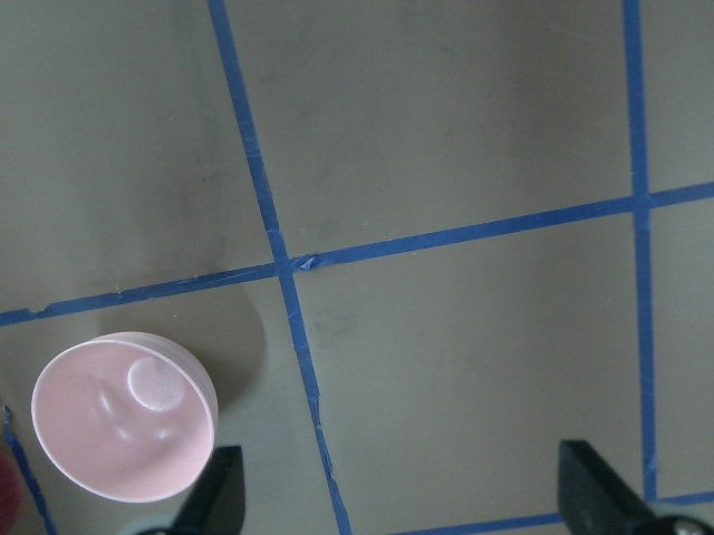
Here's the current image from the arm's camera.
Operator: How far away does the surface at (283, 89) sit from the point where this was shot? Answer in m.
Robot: 0.318 m, roughly.
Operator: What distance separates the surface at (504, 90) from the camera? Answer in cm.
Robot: It's roughly 31.3 cm from the lens.
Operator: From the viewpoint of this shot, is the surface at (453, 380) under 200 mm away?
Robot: no
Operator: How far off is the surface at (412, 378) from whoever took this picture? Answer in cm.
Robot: The surface at (412, 378) sits about 37.0 cm away.
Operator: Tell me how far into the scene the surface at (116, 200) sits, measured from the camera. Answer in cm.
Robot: The surface at (116, 200) sits about 34.3 cm away.
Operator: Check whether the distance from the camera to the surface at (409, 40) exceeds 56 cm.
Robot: no
